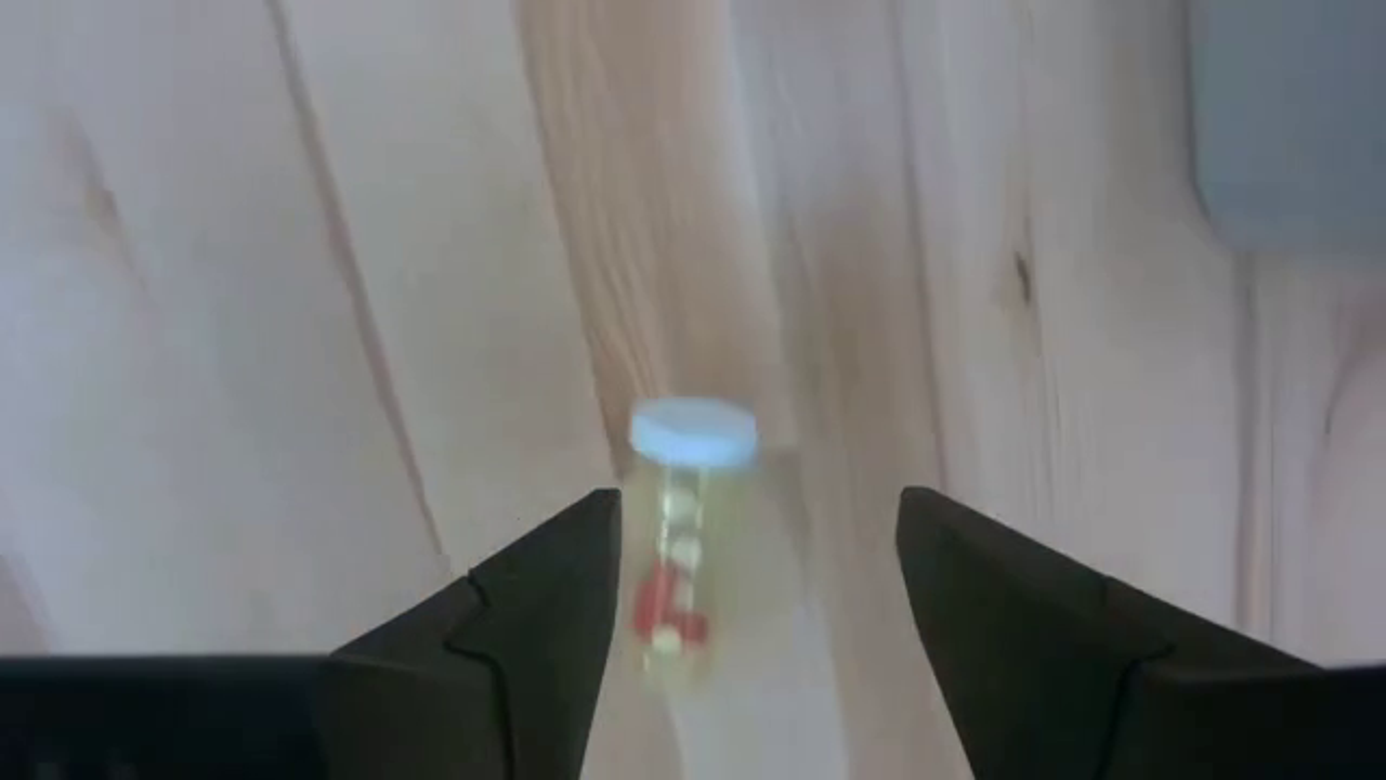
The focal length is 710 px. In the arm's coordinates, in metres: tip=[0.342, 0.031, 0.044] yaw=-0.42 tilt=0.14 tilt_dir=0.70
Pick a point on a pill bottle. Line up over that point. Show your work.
Pill bottle: pixel (696, 443)
Where the gripper would land: (729, 428)
Error right in the picture ~ -0.008 m
Error up in the picture ~ -0.002 m
Picture right, in the arm's axes = (cos(yaw), sin(yaw)) = (cos(-0.42), sin(-0.42)) = (0.913, -0.408)
Picture up, in the arm's axes = (-sin(yaw), cos(yaw)) = (0.408, 0.913)
Move = error right * picture right + error up * picture up = -0.008 * (0.913, -0.408) + (-0.002) * (0.408, 0.913) = (-0.008, 0.001) m
Target = tip + move = (0.342, 0.031) + (-0.008, 0.001) = (0.334, 0.032) m
Length of the move = sqrt((-0.008)**2 + 0.001**2) = 0.008 m
Already lined up (within 0.02 m)? 0.008 < 0.02, so yes
